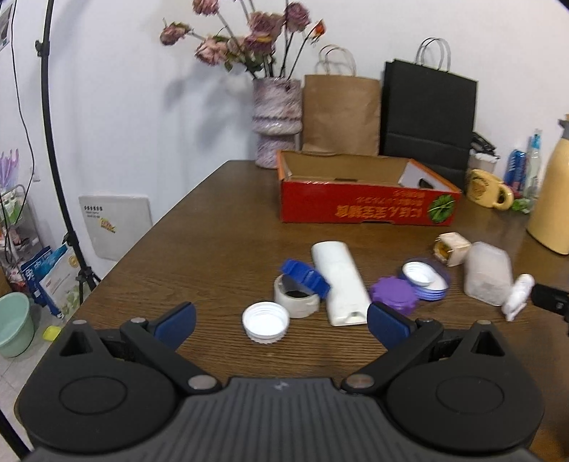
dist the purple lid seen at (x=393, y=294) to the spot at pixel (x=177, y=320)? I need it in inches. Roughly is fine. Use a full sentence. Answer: In the real scene, the purple lid seen at (x=393, y=294) and the spot at pixel (x=177, y=320) are separated by 9in, point to point.
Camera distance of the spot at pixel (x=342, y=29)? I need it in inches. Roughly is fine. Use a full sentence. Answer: In this image, the depth of the spot at pixel (x=342, y=29) is roughly 23in.
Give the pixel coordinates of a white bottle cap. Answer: (x=266, y=321)
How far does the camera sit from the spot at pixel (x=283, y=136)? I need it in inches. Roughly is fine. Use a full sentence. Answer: The spot at pixel (x=283, y=136) has a depth from the camera of 26in.
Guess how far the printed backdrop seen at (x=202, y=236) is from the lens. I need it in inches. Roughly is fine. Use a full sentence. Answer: I can't find the printed backdrop in this picture.
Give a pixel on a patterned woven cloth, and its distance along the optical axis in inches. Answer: This photo doesn't show any patterned woven cloth.
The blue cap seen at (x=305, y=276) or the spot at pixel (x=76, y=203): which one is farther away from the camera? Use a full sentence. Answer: Of the blue cap seen at (x=305, y=276) and the spot at pixel (x=76, y=203), the more remote from the camera is the spot at pixel (x=76, y=203).
